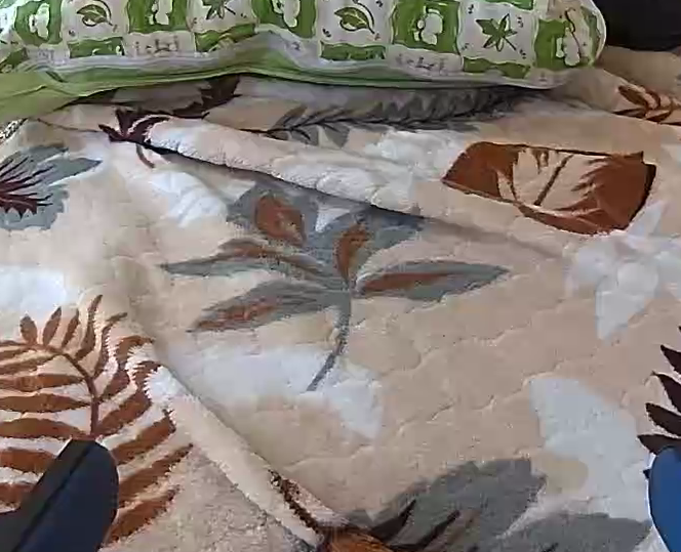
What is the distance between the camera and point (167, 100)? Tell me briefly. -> I'd estimate 470mm.
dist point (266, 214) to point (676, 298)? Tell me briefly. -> Just about 236mm.
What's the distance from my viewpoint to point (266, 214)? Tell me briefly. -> The camera is 371mm from point (266, 214).
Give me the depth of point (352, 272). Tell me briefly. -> Roughly 325mm.
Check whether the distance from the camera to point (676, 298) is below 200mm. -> No
